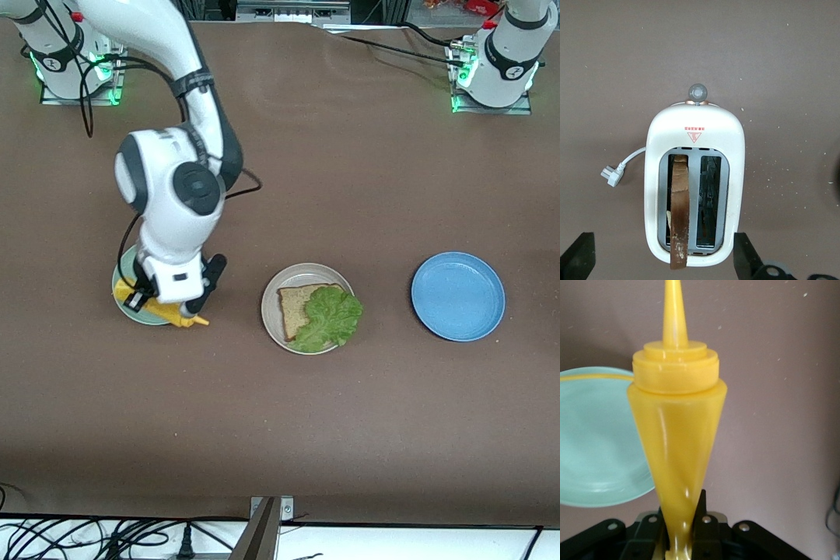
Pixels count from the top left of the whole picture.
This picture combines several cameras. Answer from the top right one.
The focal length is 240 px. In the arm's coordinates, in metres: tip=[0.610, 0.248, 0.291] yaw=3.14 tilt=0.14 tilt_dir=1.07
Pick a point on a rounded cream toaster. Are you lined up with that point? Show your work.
Rounded cream toaster: pixel (696, 136)
Going straight down, the gripper lands at: (675, 190)
Offset right in the image ≈ 0.022 m
Offset up in the image ≈ 0.048 m
Image right, in the arm's axes = (cos(yaw), sin(yaw)) = (cos(3.14), sin(3.14)) = (-1.000, 0.002)
Image up, in the arm's axes = (-sin(yaw), cos(yaw)) = (-0.002, -1.000)
Move = offset right × image right + offset up × image up = 0.022 × (-1.000, 0.002) + 0.048 × (-0.002, -1.000) = (-0.022, -0.048) m
New position = tip + move = (0.610, 0.248) + (-0.022, -0.048) = (0.588, 0.200) m
Length of the move = √((-0.022)² + (-0.048)²) = 0.053 m
Lined up (within 0.02 m)? 0.053 ≥ 0.02, so no
